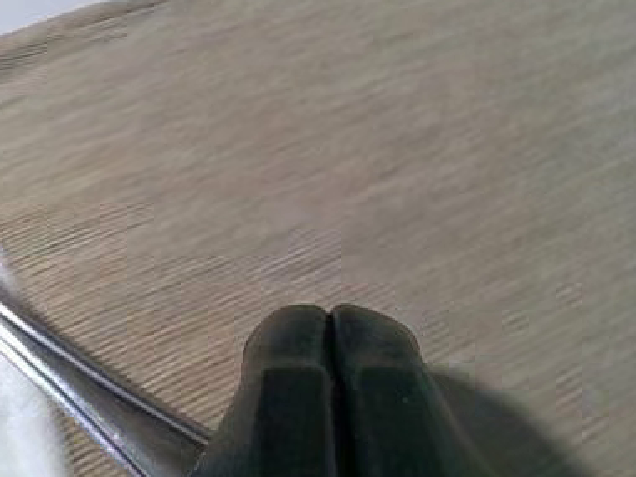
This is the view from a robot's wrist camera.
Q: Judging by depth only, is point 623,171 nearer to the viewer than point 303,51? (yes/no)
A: Yes.
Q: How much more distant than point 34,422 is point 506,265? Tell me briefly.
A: 2.1 cm, approximately.
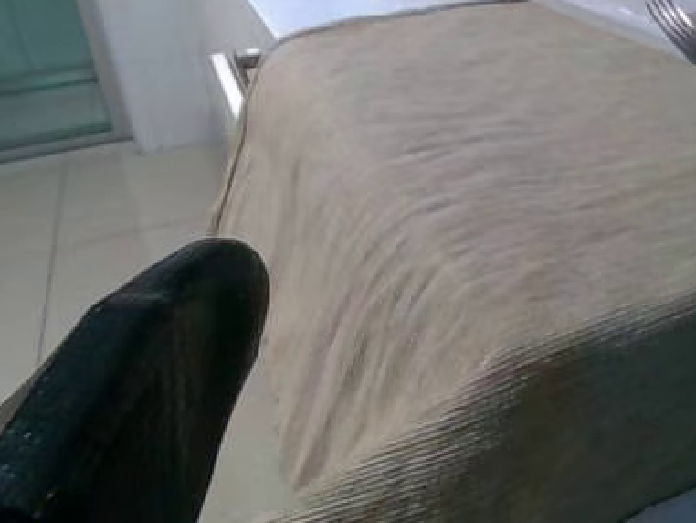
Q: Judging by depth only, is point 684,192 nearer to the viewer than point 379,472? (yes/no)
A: No.
